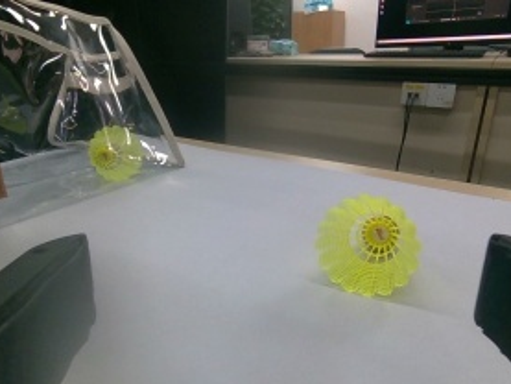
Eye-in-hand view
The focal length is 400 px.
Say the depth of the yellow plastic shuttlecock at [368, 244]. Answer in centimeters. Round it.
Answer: Approx. 27 centimeters
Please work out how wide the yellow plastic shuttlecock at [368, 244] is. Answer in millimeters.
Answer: Approx. 64 millimeters
